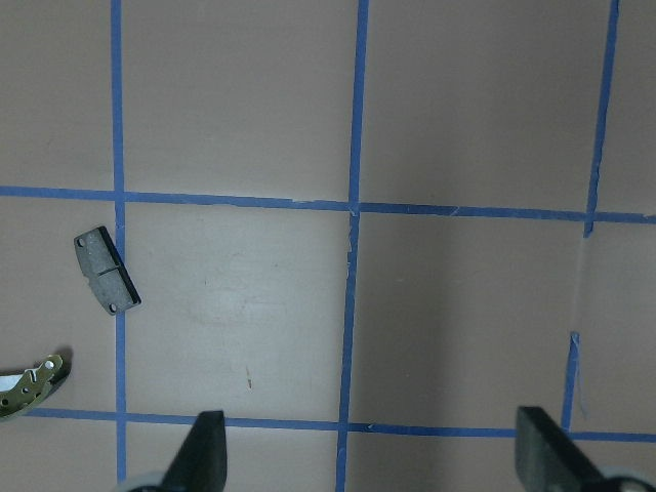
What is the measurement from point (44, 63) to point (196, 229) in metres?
0.219

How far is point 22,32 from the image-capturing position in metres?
0.465

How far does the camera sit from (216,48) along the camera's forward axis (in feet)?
1.532

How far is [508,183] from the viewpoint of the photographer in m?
0.484

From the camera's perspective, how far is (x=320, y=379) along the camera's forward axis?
0.512 metres

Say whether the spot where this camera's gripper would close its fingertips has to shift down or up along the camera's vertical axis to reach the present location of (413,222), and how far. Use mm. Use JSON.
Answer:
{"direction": "up", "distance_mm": 83}

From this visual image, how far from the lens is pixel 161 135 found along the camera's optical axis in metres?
0.478

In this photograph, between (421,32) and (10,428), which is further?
(10,428)

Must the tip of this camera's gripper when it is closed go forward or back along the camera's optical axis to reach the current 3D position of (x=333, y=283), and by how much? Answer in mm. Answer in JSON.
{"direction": "forward", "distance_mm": 337}

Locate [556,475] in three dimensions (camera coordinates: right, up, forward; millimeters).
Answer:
(56, -57, 118)

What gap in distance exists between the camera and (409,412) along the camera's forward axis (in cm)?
51.6

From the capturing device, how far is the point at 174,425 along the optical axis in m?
0.519

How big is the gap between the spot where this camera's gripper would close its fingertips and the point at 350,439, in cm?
39.1

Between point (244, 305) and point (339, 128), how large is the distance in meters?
0.208

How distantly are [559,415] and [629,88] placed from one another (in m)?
0.347

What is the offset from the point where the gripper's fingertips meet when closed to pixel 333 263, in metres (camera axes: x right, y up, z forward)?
(-0.009, 0.041, 0.335)

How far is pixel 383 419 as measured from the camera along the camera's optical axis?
51.7 cm

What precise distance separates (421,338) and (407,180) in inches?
6.58

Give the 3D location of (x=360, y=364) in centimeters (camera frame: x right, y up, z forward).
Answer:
(3.2, -12.5, 50.9)

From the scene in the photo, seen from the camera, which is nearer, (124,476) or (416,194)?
(416,194)

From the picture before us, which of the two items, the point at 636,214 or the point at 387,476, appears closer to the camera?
the point at 636,214

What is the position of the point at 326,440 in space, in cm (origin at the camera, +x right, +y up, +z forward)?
(-0.5, -21.0, 52.0)

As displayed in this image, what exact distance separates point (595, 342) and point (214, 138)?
17.77 inches

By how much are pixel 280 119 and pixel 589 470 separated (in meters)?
0.422

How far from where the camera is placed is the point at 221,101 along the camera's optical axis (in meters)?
0.474
